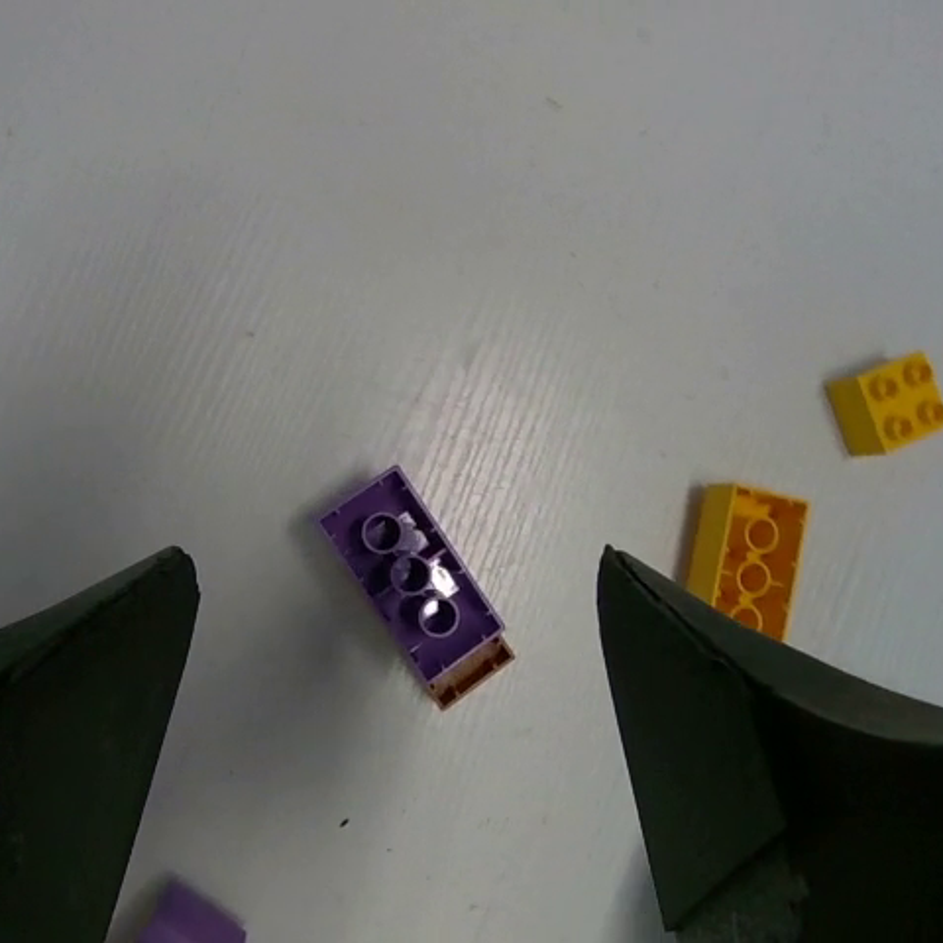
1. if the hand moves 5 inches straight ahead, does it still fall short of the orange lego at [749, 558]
no
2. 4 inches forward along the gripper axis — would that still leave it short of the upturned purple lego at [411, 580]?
no
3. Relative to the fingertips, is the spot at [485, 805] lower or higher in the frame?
lower
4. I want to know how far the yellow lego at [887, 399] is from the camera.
11.3 inches
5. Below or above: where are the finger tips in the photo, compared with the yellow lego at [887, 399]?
below
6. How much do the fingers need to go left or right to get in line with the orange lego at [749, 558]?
right 4.8 inches
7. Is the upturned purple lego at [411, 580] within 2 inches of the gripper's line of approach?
no
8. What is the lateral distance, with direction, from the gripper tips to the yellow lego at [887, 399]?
right 7.0 inches
